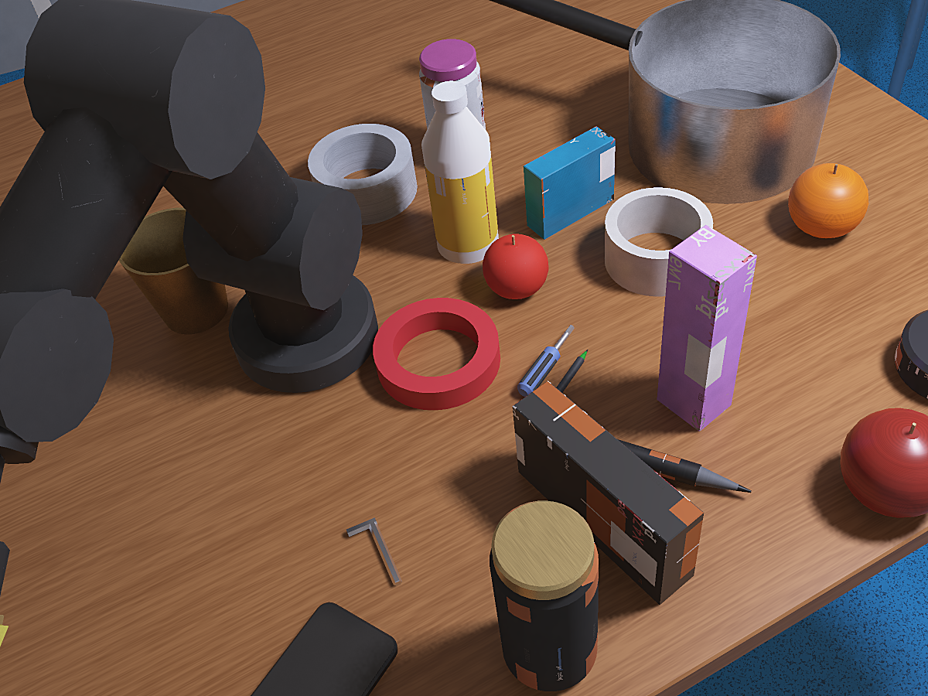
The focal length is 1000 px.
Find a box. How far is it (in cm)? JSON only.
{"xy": [704, 325], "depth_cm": 73.1}
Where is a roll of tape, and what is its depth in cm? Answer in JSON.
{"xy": [440, 386], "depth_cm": 84.6}
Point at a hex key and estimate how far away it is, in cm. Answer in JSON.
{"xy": [380, 547], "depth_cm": 77.0}
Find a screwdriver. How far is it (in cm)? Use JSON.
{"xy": [542, 366], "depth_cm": 86.0}
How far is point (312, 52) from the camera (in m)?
1.253
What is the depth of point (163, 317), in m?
0.935
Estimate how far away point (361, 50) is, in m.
1.244
